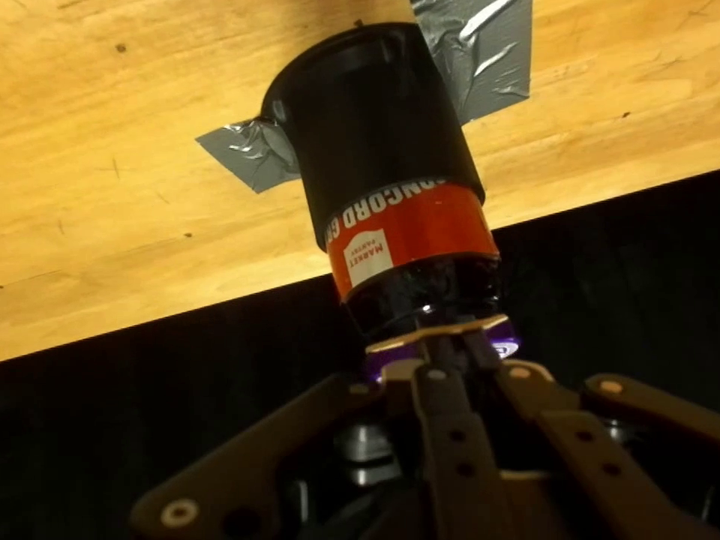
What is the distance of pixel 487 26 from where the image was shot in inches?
9.71

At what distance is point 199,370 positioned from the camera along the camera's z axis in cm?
78.3

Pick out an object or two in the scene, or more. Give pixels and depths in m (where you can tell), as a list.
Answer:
- black holder (382, 127): 0.228 m
- thin tan rubber band (391, 343)

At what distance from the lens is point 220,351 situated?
2.588ft

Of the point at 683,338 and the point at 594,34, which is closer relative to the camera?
the point at 594,34

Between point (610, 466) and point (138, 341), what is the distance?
2.626ft

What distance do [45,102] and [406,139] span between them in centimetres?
14.9

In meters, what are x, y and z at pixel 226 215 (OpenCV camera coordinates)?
(-0.087, -0.036, 0.359)

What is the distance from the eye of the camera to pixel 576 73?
0.999ft

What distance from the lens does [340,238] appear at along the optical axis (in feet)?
0.741

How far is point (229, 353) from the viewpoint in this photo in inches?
30.98

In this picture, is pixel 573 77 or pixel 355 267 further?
pixel 573 77

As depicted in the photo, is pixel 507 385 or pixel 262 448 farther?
pixel 507 385

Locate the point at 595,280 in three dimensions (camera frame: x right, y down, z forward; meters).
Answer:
(0.316, 0.015, 0.747)

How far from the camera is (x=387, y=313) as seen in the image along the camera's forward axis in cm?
21.4

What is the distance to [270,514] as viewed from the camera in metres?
0.091

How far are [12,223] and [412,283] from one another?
23.6 cm

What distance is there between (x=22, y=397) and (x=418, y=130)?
77.4cm
